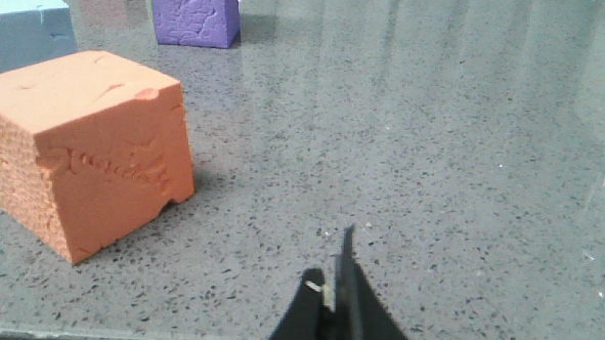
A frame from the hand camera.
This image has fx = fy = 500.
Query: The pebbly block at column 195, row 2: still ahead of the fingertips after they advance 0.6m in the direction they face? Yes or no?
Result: No
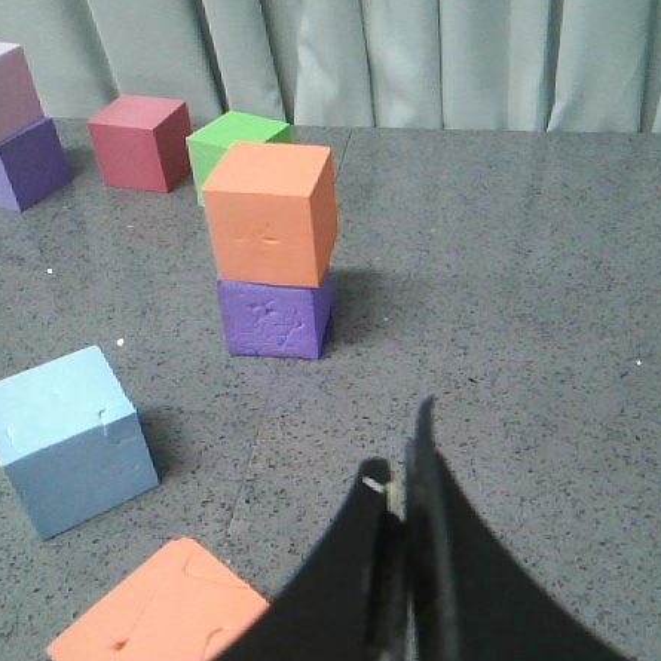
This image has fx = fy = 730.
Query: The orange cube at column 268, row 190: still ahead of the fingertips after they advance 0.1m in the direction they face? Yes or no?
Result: Yes
